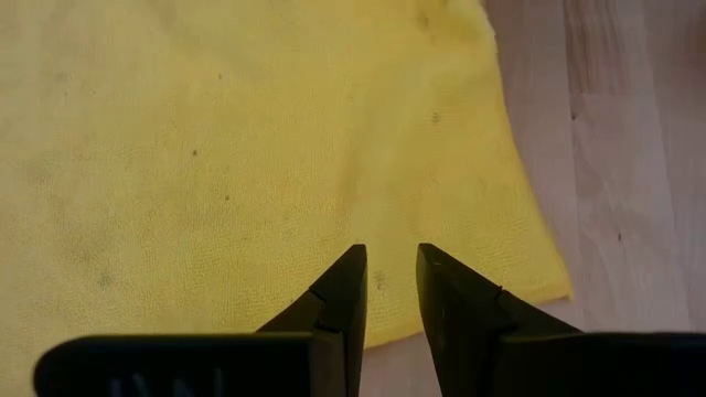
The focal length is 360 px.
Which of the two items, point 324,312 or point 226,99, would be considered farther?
point 226,99

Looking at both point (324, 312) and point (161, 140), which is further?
point (161, 140)

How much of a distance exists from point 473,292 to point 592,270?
14.2 cm

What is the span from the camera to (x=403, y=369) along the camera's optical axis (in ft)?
0.557

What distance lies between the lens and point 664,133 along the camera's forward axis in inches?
7.62

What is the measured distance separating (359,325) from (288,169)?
13.9 centimetres

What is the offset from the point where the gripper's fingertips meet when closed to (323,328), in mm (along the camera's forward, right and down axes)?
(-50, -15, 2)

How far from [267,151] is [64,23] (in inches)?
6.98

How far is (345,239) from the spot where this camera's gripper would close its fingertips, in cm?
8.0

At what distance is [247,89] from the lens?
217mm

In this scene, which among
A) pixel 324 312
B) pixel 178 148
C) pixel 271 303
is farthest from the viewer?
pixel 178 148

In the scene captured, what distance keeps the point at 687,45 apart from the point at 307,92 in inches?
8.86

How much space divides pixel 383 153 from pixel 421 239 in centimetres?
5.2

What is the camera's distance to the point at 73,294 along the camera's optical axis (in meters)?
0.188

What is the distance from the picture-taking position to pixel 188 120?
21.3 centimetres

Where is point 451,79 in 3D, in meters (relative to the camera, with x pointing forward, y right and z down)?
(0.210, 0.057, -0.072)

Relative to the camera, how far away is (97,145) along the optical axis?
21.3 cm

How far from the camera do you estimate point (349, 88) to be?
0.699 feet

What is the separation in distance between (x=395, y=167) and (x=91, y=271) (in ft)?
0.574

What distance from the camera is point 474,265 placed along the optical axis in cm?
18.1

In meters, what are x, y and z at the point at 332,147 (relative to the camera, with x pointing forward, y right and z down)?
(0.203, -0.013, -0.031)

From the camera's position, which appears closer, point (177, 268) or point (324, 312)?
point (324, 312)

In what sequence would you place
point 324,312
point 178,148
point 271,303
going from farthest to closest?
point 178,148 > point 271,303 > point 324,312

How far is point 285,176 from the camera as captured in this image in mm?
200

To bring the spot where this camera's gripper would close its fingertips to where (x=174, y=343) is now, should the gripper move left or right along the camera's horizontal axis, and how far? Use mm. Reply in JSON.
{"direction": "left", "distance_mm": 28}

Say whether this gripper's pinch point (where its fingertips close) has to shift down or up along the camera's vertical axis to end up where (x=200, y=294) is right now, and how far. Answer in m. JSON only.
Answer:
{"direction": "down", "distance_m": 0.030}

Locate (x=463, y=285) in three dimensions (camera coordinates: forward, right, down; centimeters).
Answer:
(7.5, 2.3, 1.8)
